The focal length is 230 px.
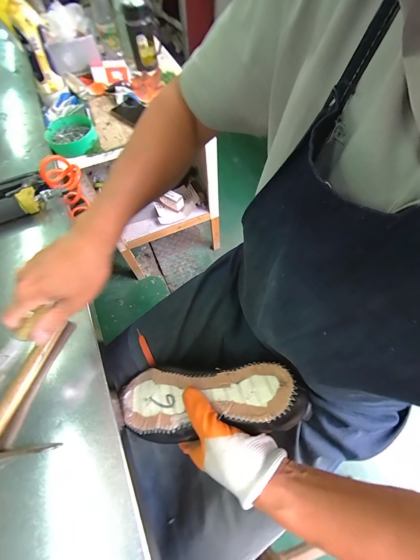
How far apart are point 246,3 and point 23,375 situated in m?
0.471

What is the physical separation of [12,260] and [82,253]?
28.0 centimetres

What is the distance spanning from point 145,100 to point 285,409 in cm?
81.9

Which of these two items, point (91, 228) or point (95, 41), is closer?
point (91, 228)

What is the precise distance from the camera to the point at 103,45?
779 millimetres

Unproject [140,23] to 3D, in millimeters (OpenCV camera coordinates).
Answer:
(-209, -766, 694)

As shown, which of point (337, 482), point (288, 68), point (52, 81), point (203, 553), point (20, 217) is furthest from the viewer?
point (52, 81)

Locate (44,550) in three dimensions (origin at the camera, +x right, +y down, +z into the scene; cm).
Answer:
(-17.4, 28.5, 24.6)

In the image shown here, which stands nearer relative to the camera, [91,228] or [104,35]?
[91,228]

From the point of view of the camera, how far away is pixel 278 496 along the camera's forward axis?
0.721 ft

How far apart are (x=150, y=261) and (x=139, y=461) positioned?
944 millimetres

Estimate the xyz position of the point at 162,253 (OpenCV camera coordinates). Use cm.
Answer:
(-25.6, -14.1, 124.5)

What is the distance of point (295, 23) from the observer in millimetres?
179

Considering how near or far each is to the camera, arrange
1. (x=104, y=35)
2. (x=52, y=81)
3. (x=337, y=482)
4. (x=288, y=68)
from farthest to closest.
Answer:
(x=104, y=35) > (x=52, y=81) > (x=337, y=482) > (x=288, y=68)

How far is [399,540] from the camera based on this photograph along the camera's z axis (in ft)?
0.616

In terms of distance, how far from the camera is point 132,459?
0.396 m

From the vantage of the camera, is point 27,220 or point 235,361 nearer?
point 235,361

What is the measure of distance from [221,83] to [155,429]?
409mm

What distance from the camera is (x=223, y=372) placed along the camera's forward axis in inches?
12.05

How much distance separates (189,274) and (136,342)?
77.5cm

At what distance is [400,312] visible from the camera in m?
0.158

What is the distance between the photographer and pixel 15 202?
0.445 metres

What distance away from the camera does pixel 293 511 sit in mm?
210
